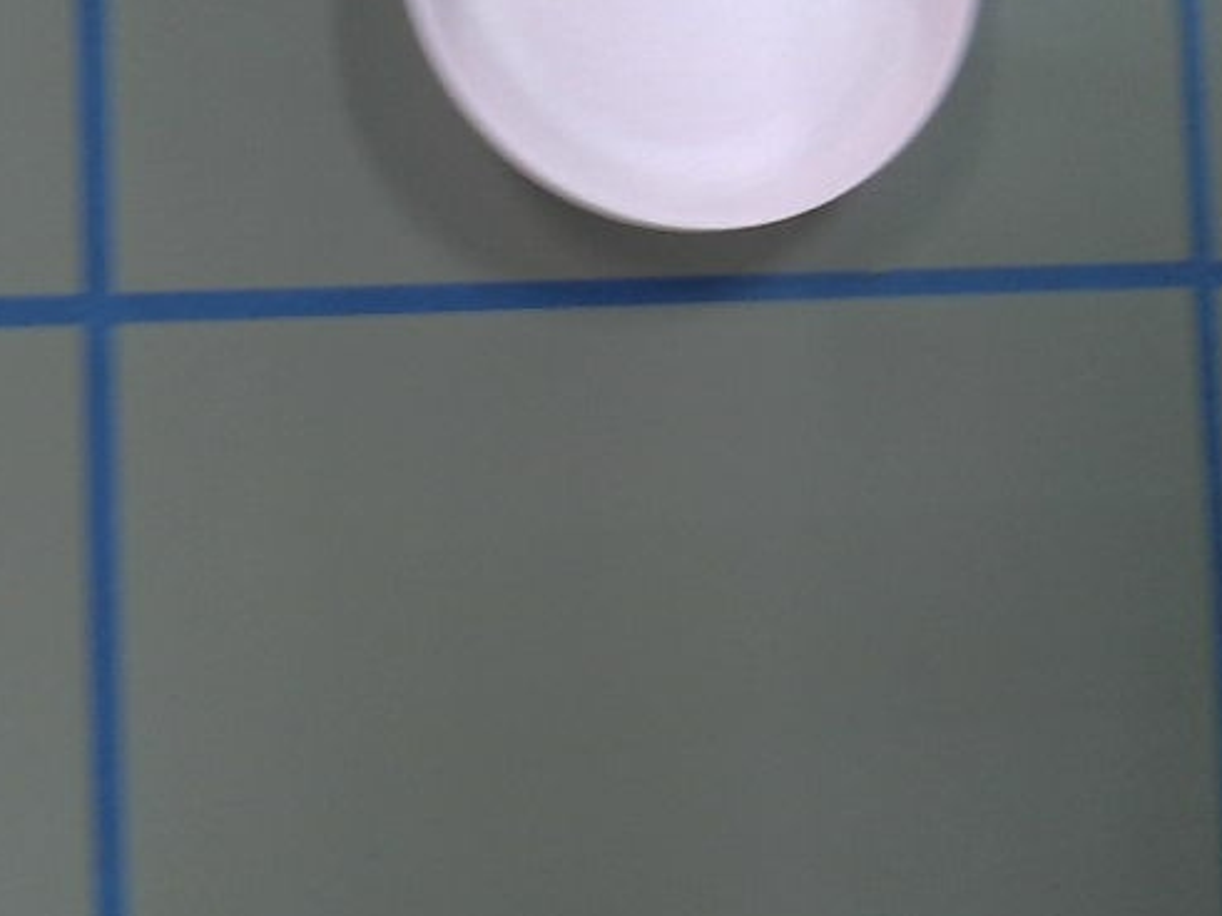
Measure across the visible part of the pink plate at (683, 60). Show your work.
Actual size ≈ 18.0 cm
Opposite edges: (434, 64), (959, 64)
Size in pixels = 959 - 434 = 525 px
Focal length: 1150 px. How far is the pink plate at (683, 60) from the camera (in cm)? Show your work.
Depth = focal length × actual size / size in pixels = 1150 × 18.0 / 525 = 39.4 cm
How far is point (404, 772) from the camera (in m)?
0.392
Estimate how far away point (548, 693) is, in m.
0.400
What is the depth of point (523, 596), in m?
0.400
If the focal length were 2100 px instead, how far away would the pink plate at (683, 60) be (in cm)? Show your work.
Depth = focal length × actual size / size in pixels = 2100 × 18.0 / 525 = 72.0 cm
